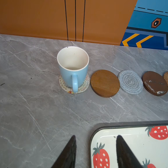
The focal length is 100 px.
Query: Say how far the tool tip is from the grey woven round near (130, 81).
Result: 32.8 cm
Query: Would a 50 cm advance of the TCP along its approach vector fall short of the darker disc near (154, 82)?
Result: no
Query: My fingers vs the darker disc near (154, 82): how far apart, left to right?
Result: 24.1 cm to the right
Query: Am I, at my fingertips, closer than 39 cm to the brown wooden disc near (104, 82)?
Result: yes
